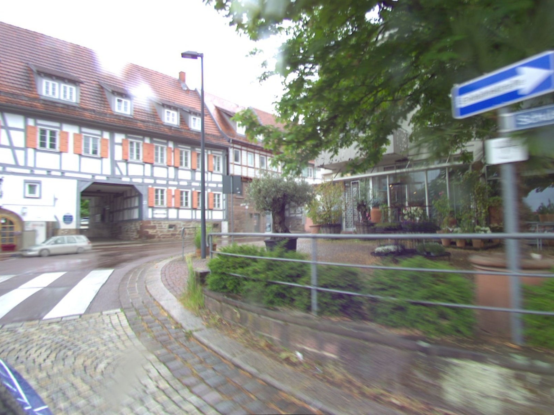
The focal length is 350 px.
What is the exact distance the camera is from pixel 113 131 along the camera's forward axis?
2110 cm

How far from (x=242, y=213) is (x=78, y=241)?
1344cm

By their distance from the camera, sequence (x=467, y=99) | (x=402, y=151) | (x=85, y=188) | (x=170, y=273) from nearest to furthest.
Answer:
(x=467, y=99)
(x=402, y=151)
(x=85, y=188)
(x=170, y=273)

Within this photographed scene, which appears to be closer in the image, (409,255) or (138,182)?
(409,255)

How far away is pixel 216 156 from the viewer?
26479 millimetres

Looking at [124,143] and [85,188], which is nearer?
[85,188]

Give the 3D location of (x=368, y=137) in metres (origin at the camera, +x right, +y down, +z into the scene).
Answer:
(1.77, -1.32, 6.59)

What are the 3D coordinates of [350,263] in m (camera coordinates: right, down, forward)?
(1.75, 1.28, 8.14)

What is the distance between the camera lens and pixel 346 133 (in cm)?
660

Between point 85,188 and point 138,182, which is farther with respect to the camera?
point 138,182

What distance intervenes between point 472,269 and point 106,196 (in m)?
26.6

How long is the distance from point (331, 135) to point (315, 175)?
30544 mm

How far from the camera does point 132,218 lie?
2324 cm

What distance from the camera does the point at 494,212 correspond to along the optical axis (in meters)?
11.8

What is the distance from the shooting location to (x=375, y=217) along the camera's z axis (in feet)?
46.4

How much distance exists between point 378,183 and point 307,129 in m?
11.1

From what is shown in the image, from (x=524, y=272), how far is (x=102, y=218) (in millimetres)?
28103

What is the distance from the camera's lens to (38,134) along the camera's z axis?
1836 centimetres

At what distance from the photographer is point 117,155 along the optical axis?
21.2m

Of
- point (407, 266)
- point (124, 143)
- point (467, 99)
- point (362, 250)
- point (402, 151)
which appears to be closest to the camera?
point (467, 99)

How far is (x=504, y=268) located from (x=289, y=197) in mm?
4924

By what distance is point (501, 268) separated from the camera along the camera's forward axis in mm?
6465

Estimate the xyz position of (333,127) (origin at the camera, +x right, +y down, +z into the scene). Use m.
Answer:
(0.97, -1.32, 5.87)
